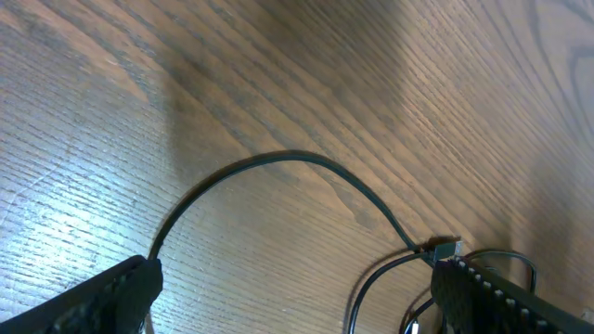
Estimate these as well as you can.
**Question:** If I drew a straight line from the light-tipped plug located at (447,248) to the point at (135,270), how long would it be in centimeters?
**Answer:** 26.0

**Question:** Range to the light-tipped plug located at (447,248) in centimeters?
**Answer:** 26.9

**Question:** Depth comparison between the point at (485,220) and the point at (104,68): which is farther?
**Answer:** point at (485,220)

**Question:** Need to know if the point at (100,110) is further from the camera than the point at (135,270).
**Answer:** yes

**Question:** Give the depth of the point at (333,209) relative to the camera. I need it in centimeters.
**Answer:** 22.3

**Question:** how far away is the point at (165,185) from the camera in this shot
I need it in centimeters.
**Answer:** 17.9

